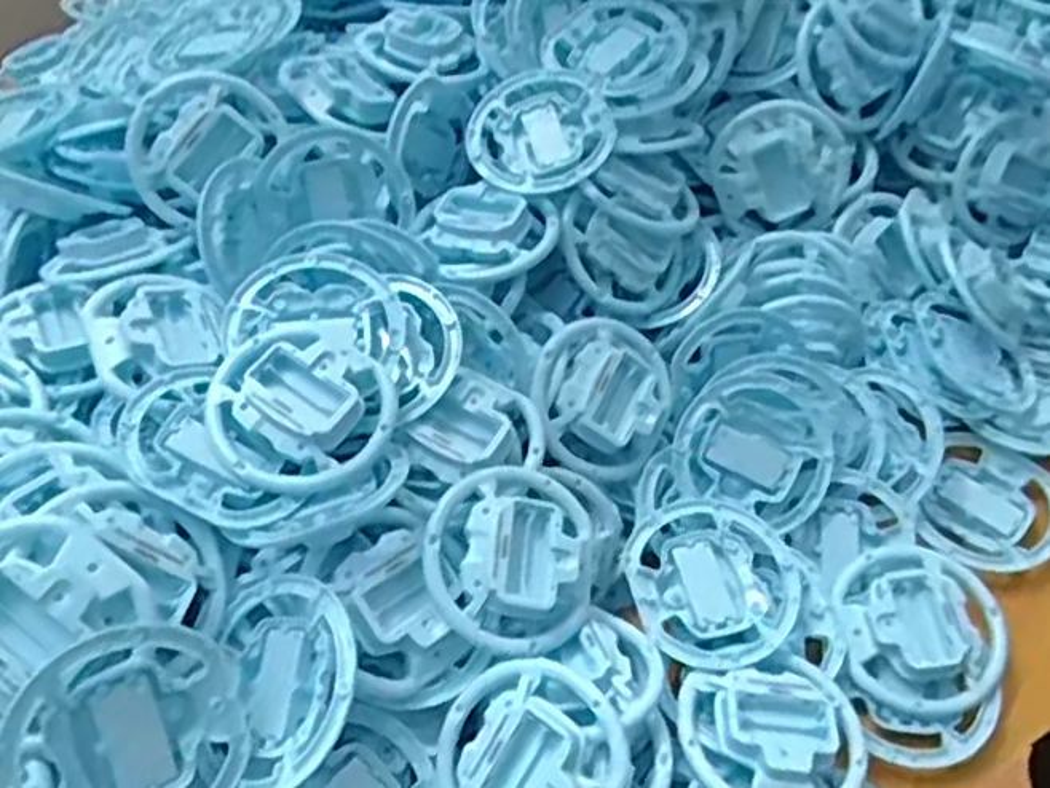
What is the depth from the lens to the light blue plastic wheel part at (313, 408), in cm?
53.3
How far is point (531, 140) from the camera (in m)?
0.657
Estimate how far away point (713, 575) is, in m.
0.570
